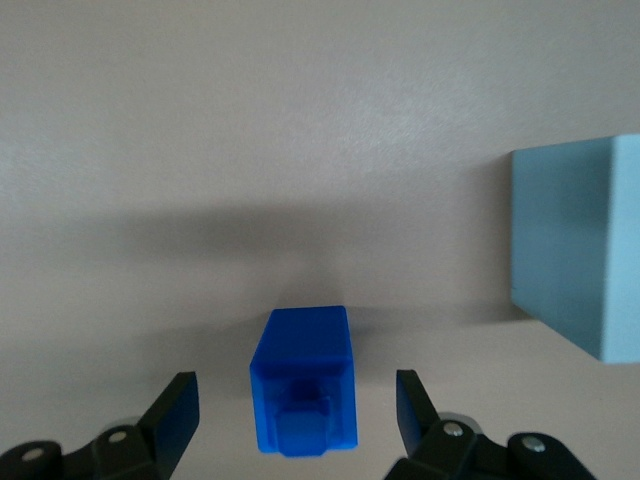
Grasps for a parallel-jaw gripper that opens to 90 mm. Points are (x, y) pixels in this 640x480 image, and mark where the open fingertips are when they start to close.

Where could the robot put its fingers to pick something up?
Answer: [[235, 386], [376, 381]]

